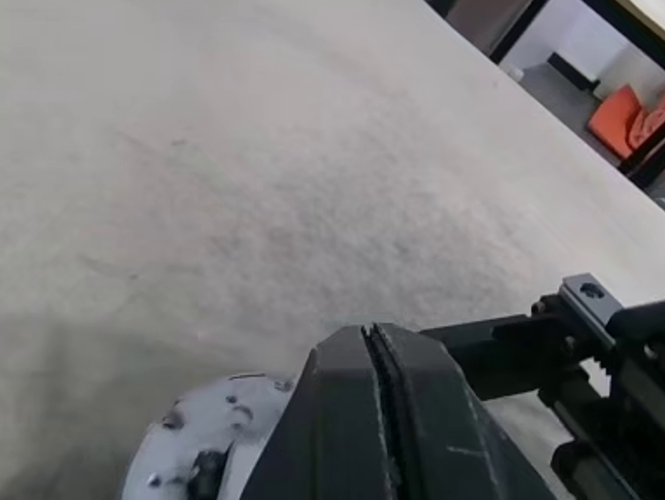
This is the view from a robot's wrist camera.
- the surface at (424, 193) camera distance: 28cm
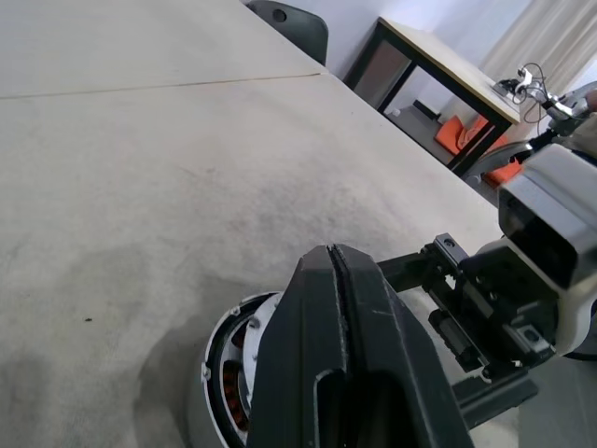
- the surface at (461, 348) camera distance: 16cm
